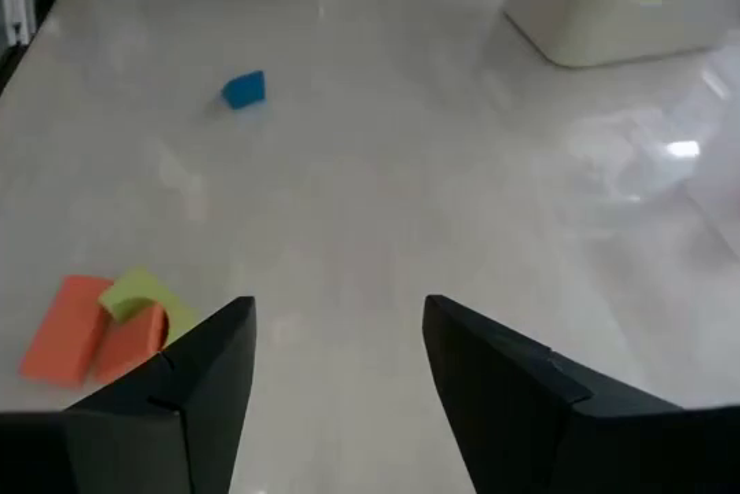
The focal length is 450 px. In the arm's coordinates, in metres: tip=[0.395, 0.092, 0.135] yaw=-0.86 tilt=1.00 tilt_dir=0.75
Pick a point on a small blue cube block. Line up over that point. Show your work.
Small blue cube block: at (245, 88)
Spot straight below the gripper: (345, 449)
Gap right in the image ~ -0.069 m
Gap up in the image ~ 0.264 m
Image right, in the arm's axes = (cos(yaw), sin(yaw)) = (cos(-0.86), sin(-0.86)) = (0.652, -0.758)
Image up, in the arm's axes = (-sin(yaw), cos(yaw)) = (0.758, 0.652)
Move = gap right * image right + gap up * image up = -0.069 * (0.652, -0.758) + 0.264 * (0.758, 0.652) = (0.155, 0.224) m
New position = tip + move = (0.395, 0.092) + (0.155, 0.224) = (0.550, 0.316) m
Length of the move = sqrt(0.155**2 + 0.224**2) = 0.272 m
Lined up before moving (within 0.02 m)? 0.272 >= 0.02, so no
